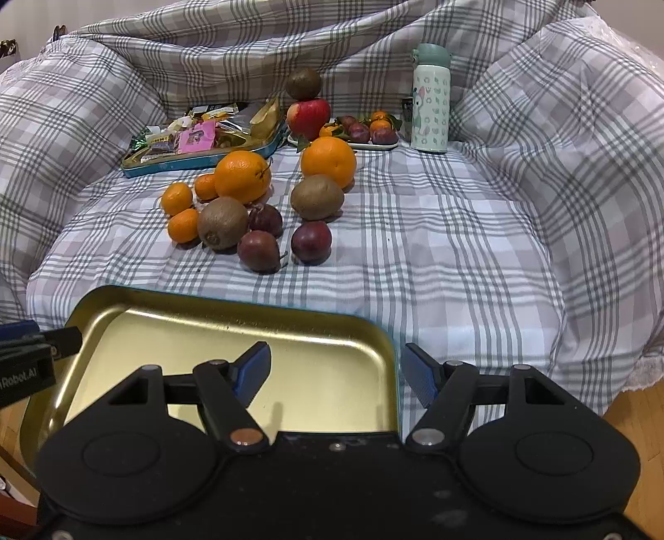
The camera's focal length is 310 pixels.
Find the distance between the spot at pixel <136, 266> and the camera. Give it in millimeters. Around 295 mm.
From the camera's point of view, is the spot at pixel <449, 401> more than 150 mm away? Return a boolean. False
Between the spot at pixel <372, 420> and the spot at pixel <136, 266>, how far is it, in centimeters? Approximately 29 cm.
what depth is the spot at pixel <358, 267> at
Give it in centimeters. Close to 29 cm.
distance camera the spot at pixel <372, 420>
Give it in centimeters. I'd say 22 cm.
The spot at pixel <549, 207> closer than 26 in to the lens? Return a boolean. True
